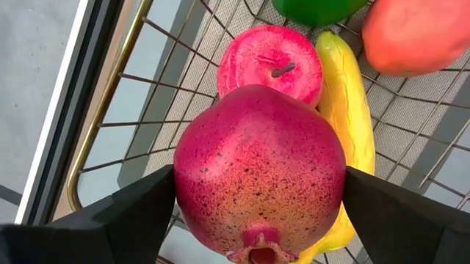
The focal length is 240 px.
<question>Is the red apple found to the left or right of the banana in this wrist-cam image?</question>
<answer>left</answer>
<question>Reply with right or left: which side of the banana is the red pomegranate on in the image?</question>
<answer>left</answer>
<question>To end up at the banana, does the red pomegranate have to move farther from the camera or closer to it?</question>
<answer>farther</answer>
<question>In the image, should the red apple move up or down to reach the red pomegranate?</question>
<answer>down</answer>
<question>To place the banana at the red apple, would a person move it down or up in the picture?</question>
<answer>up</answer>
